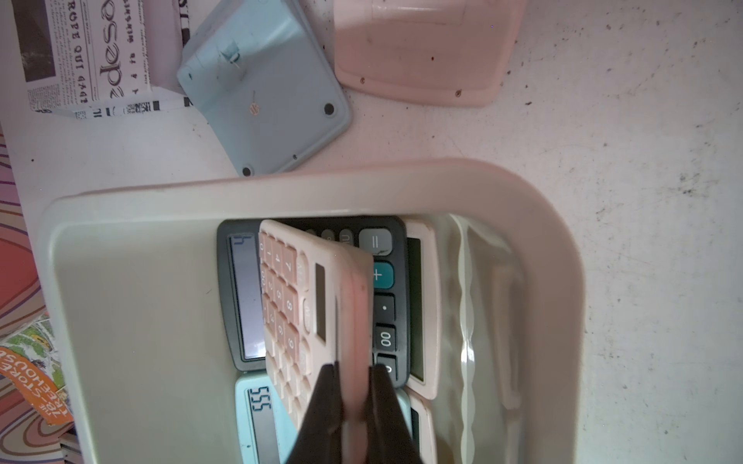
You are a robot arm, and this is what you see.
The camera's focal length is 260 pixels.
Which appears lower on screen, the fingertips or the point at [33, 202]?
the fingertips
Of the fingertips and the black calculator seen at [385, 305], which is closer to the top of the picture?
the black calculator seen at [385, 305]
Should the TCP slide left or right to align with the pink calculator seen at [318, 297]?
left
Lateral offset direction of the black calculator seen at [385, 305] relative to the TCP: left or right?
right
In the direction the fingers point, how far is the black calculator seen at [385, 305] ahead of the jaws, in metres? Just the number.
0.08
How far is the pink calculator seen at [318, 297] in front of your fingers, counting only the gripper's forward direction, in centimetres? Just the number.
2
